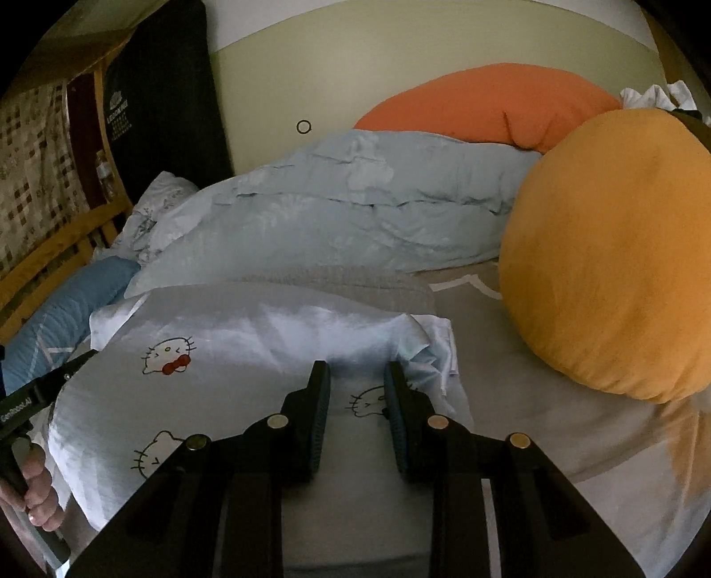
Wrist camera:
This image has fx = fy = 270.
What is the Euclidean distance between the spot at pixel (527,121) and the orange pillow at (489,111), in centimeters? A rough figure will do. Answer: About 7 centimeters, straight-line.
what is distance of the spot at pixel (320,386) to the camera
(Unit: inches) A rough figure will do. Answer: The spot at pixel (320,386) sits about 4 inches away.
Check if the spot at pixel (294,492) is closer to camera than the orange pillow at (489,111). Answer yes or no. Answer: Yes
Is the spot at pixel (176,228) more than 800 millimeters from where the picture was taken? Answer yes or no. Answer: No
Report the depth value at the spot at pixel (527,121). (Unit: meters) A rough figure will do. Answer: The depth is 0.30 meters.
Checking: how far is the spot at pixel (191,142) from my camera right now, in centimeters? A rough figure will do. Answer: Approximately 58 centimeters.
